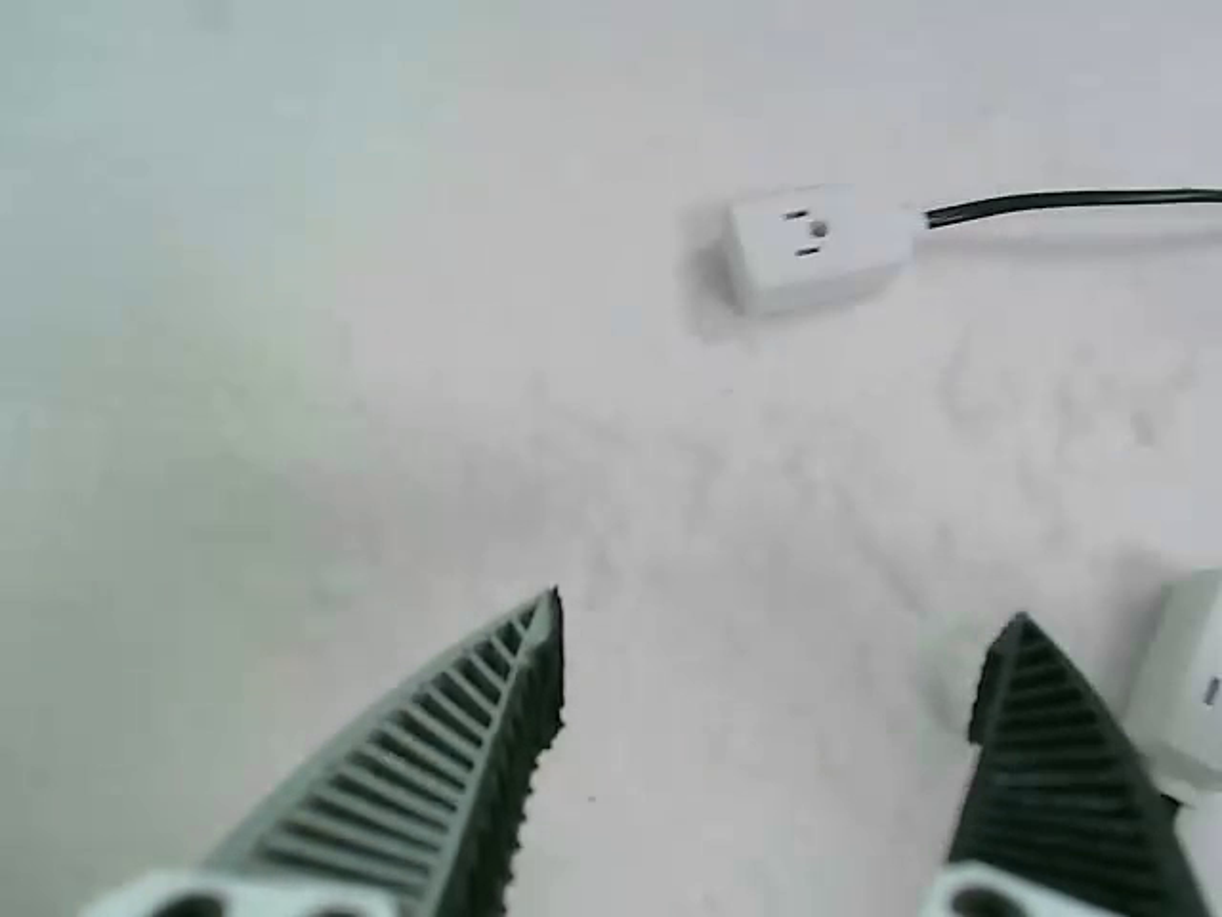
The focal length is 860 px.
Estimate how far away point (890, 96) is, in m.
0.28
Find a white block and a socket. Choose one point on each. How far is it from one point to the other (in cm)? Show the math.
White block: at (1194, 677), depth ≈ 22.5 cm
Socket: at (812, 251), depth ≈ 24.3 cm
Offset in the image plane ≈ 14.9 cm
Depth offset = 24.3 − 22.5 = 1.8 cm
Straight-line distance = √(offset in the image plane² + depth offset²) = √(14.9² + 1.8²) = 15.0 cm
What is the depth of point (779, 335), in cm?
25.7
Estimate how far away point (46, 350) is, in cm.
26.8
